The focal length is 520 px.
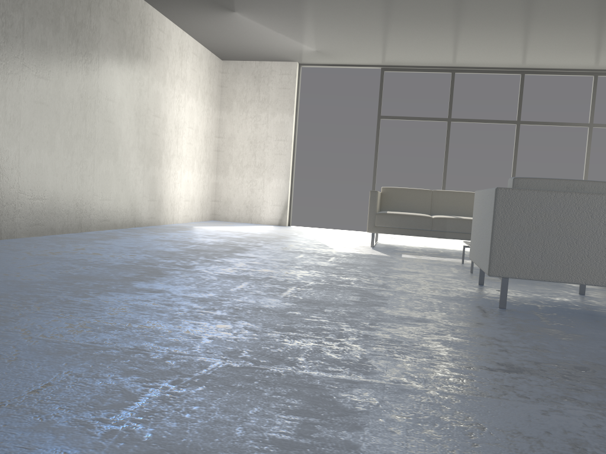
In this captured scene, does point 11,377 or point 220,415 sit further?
point 11,377

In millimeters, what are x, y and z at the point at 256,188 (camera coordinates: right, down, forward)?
(-721, -601, 8141)

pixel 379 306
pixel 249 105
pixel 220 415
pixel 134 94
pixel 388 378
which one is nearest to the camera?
pixel 220 415

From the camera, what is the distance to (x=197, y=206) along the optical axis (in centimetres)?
765

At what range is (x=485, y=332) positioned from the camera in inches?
81.4

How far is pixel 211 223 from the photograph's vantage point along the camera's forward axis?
7500mm

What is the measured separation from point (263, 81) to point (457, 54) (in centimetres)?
288

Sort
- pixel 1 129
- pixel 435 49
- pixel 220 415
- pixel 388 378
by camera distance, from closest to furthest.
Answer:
pixel 220 415 < pixel 388 378 < pixel 1 129 < pixel 435 49

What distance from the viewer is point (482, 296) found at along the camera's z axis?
114 inches

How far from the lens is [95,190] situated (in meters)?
5.12

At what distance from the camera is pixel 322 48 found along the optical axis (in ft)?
23.3

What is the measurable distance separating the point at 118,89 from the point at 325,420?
5.00 metres

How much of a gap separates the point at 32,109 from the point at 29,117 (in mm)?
80

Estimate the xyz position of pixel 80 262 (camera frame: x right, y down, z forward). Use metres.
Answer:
(-1.33, 0.21, 3.15)

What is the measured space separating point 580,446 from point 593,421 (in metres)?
0.17

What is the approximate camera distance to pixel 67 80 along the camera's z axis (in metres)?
4.58

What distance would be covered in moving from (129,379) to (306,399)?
0.45 meters

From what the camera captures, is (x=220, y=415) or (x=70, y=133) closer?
(x=220, y=415)

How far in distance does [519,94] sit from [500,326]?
6.22m

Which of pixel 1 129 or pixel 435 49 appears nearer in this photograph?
pixel 1 129

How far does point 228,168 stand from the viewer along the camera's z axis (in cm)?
822

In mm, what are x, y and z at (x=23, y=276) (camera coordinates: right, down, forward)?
(-1372, 243, 2580)

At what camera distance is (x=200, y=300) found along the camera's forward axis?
2.30 m
